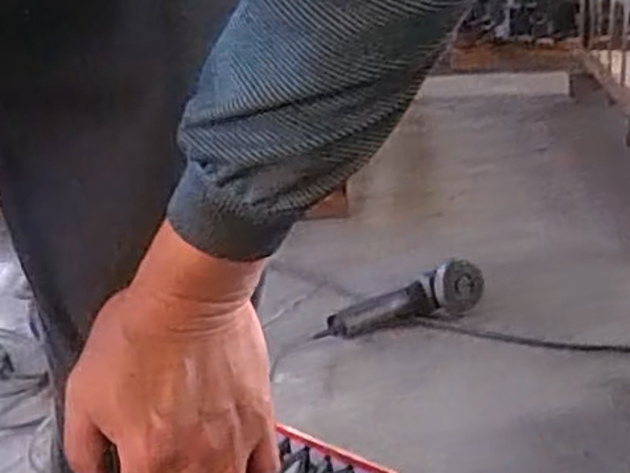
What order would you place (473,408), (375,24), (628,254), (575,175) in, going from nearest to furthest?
(375,24), (473,408), (628,254), (575,175)

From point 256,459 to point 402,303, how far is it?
1041mm

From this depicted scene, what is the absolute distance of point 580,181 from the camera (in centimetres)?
206.7

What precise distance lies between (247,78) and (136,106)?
119 mm

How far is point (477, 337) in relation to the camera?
4.696ft

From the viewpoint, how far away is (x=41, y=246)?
476 millimetres

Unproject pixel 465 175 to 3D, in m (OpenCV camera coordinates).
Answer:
(0.381, -0.155, 2.177)

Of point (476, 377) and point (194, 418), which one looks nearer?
point (194, 418)

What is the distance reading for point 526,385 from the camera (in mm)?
1341

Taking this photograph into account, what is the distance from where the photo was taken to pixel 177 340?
43.1cm

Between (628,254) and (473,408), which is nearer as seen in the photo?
(473,408)

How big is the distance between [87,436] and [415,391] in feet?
3.08

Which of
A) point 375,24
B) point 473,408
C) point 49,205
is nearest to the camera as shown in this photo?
point 375,24

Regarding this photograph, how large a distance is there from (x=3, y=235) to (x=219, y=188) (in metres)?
1.62

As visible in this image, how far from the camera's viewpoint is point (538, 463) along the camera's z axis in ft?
3.85

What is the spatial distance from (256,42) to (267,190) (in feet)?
0.21

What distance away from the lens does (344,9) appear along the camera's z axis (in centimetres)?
33.5

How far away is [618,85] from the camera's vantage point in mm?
2268

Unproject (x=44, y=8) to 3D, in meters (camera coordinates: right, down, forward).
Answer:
(-0.144, -0.121, 0.453)

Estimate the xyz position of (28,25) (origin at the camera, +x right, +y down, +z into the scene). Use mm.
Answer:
(-153, -112, 454)

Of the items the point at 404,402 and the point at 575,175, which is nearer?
the point at 404,402

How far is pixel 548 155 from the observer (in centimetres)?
219.2

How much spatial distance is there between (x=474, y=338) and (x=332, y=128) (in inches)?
44.56
